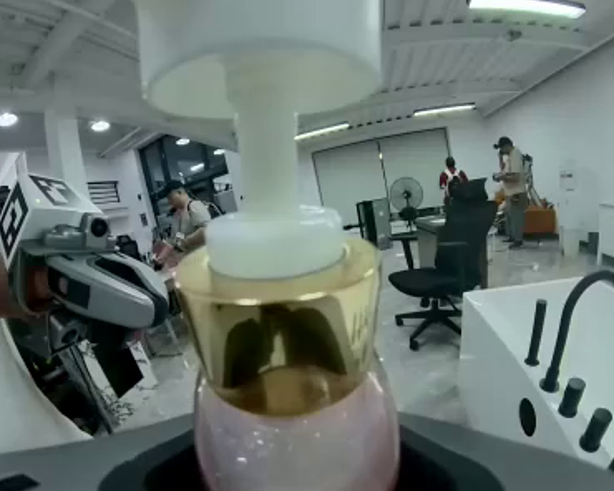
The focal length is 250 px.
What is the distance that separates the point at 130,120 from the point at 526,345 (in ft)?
13.479

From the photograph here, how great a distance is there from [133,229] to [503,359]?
941.3 cm

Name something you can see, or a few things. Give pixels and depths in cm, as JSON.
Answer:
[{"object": "pink pump bottle", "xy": [294, 432], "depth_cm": 4.2}]

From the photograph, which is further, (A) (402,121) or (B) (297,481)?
(A) (402,121)

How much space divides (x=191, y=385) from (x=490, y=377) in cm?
192.6

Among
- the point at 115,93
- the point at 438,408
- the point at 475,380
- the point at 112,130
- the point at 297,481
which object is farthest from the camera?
the point at 112,130

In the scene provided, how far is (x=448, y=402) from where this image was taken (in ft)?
3.455

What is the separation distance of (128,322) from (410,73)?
4.622 meters

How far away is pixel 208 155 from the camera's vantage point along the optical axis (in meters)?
7.093

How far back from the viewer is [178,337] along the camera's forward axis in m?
2.593

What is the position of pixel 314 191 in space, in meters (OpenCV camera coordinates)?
(0.194, -1.395, 6.522)

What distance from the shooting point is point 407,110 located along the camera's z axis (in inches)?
205.89

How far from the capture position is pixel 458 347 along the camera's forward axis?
1476 millimetres

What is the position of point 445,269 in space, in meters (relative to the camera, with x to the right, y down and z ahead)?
(1.061, 0.157, 1.791)

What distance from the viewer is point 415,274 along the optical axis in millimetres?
1796

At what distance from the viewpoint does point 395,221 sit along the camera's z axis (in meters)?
6.008

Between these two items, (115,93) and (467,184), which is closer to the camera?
(467,184)

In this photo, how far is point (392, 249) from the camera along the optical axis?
4.964 metres
